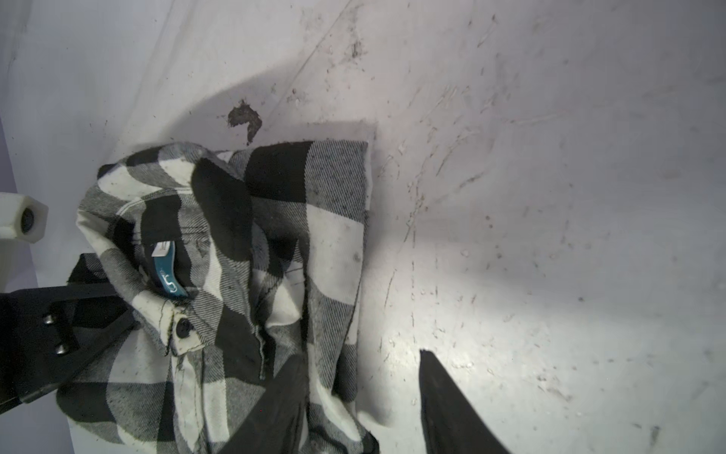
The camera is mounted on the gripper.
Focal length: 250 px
Work out whether the surface at (x=120, y=192) or the surface at (x=499, y=124) is the more distant one.

The surface at (x=120, y=192).

Work out whether the surface at (x=469, y=190) or the surface at (x=334, y=129) is the more distant one.

The surface at (x=334, y=129).

Estimate the camera's range to the surface at (x=217, y=268). Report lengths in m.

Approx. 0.128m.

Estimate the true distance between the surface at (x=469, y=190) and the surface at (x=313, y=372). Report lengths in m.

Approx. 0.120m.

What depth would a depth sensor at the camera report for the surface at (x=398, y=209) (m)?

Approx. 0.135m.

How far is it from the surface at (x=334, y=129) over to the surface at (x=217, y=268) (m)?

Approx. 0.093m.

Could you tell me how far apart the surface at (x=120, y=192) and the surface at (x=398, y=209) really are (m)?

Approx. 0.173m.

